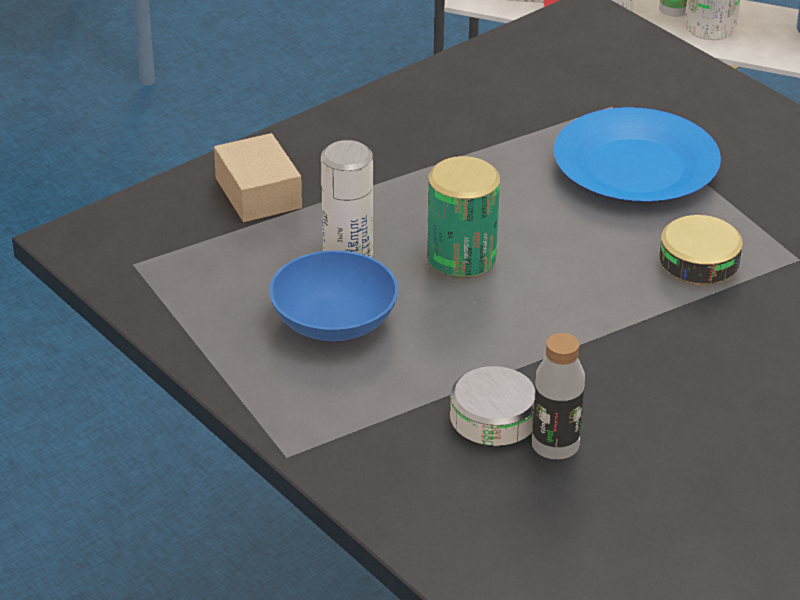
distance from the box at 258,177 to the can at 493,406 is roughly 0.4m
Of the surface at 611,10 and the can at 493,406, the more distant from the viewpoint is the surface at 611,10.
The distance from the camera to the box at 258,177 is 2.2m.
